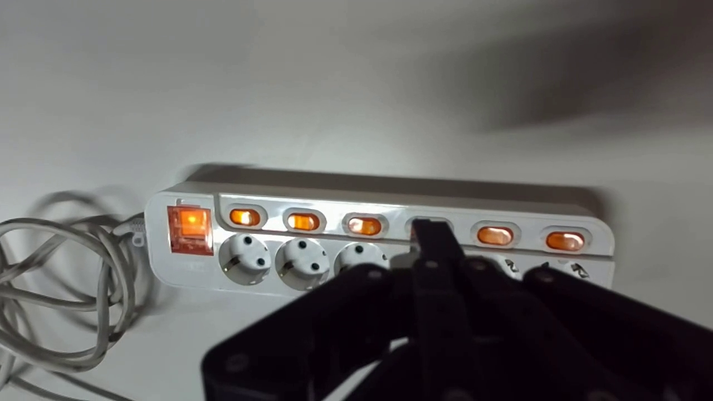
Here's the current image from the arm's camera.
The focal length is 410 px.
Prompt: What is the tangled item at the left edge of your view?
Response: It is a loosely coiled grey cable.

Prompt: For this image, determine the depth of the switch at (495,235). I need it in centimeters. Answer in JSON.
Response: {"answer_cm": 25.7}

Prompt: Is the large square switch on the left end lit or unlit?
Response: It is lit.

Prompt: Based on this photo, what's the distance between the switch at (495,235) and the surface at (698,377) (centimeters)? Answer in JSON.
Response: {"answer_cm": 17.1}

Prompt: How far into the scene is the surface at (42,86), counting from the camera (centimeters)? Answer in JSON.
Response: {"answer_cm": 31.5}

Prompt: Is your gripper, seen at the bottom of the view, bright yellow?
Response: No, it is black.

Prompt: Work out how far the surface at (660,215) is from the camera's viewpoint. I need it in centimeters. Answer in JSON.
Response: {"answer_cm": 27.7}

